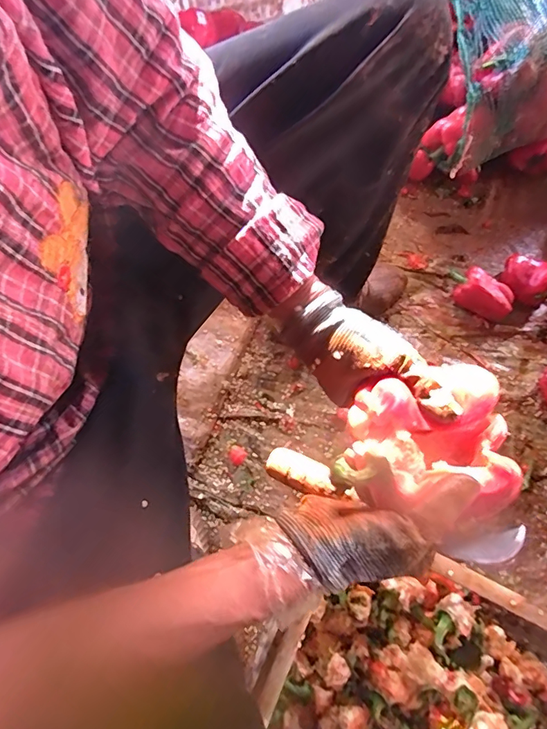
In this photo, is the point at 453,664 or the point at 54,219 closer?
the point at 54,219

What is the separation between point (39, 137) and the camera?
0.771ft

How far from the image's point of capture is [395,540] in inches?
11.62

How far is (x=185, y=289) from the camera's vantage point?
39.2cm

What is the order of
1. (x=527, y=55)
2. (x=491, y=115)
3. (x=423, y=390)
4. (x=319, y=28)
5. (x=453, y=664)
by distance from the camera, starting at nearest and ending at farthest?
(x=423, y=390) → (x=319, y=28) → (x=453, y=664) → (x=527, y=55) → (x=491, y=115)

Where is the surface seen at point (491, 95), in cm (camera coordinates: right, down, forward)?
(36.0, -44.7, 75.2)

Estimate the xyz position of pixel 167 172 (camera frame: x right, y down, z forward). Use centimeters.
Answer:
(-7.7, -13.8, 32.3)

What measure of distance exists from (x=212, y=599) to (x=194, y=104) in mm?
327

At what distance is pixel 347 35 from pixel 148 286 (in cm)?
25.6

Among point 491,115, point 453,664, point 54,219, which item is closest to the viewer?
point 54,219

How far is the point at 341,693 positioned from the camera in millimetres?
607

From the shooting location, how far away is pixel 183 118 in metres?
0.309

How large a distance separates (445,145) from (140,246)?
25.59 inches

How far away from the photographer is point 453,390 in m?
0.327

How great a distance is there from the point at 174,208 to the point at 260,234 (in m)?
0.068

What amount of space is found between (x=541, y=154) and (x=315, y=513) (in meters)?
0.876

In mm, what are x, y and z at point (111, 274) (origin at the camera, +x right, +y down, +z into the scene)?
(-135, -75, 373)

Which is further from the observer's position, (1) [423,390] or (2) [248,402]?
(2) [248,402]

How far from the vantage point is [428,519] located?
0.298m

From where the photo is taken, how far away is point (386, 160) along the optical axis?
0.427 meters

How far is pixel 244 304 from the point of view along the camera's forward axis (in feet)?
1.217

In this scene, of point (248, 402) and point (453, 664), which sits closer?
point (453, 664)

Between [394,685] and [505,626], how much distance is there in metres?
0.212
